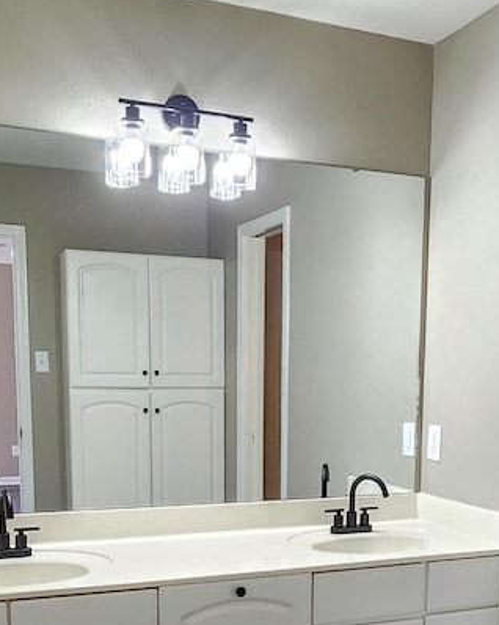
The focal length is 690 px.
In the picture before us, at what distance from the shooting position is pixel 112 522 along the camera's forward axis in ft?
7.12

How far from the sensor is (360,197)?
8.37 feet

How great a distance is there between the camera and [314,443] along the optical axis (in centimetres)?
246

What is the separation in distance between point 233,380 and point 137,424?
37 cm

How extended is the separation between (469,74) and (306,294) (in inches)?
36.0

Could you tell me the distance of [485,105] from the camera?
238cm

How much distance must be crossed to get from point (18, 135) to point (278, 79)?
2.86 feet

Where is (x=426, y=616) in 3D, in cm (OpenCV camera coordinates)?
(55, 95, 204)

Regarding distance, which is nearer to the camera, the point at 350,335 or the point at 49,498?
the point at 49,498

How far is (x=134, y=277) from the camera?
7.55 ft

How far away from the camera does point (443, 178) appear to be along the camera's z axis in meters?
2.56

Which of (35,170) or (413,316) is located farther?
(413,316)

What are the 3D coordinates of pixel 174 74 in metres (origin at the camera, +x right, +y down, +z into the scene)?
(-0.24, -0.74, 2.27)

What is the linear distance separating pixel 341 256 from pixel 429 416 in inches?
26.8

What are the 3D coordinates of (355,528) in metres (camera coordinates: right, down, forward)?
(0.37, 0.75, 2.32)

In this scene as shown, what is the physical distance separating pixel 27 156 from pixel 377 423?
1.51 metres

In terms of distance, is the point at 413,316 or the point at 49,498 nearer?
the point at 49,498

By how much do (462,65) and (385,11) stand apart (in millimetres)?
334

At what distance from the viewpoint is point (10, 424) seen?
218 cm

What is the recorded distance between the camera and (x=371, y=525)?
2.38 m

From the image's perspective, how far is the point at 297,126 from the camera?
2435 millimetres
